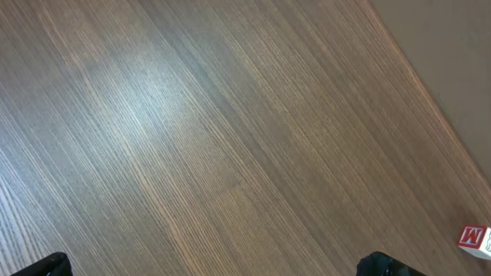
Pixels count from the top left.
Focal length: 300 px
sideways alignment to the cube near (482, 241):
12.0 inches right
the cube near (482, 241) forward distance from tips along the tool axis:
8.0 inches
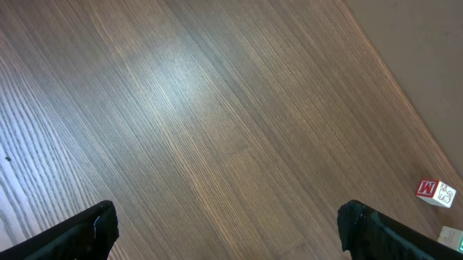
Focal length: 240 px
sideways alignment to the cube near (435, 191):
12.0 inches right
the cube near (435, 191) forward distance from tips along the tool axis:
8.0 inches
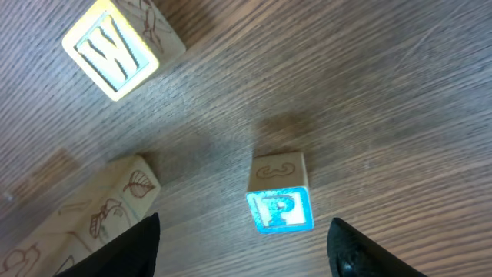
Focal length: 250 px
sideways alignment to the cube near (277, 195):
0.6 inches right
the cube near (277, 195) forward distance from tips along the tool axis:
1.0 inches
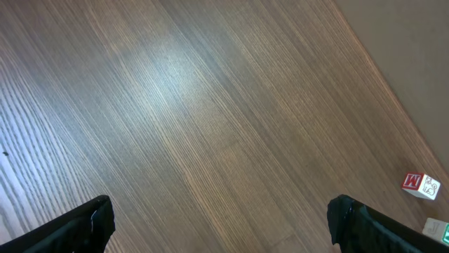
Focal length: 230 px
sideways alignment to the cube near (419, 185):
11.8 inches right
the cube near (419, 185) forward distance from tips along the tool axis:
8.0 inches
